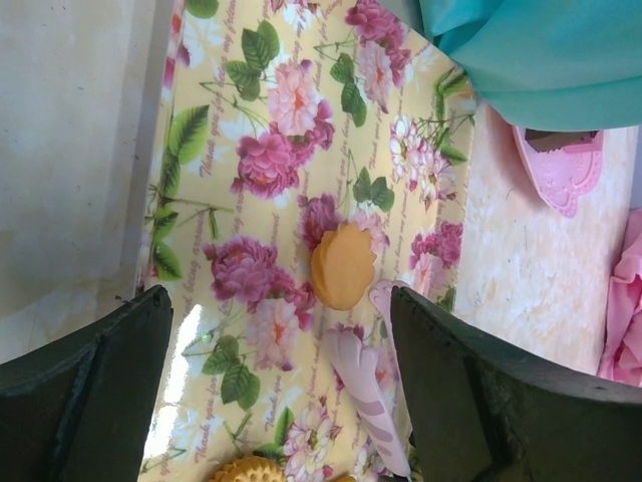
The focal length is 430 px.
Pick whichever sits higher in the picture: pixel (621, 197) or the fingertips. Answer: pixel (621, 197)
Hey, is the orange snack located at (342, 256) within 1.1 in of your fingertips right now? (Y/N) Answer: N
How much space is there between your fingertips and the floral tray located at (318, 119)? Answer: 3.9 in
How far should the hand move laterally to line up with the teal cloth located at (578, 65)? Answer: 5.2 in right
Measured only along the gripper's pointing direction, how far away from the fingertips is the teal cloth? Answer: 4.0 in
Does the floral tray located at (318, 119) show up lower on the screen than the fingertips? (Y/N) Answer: N
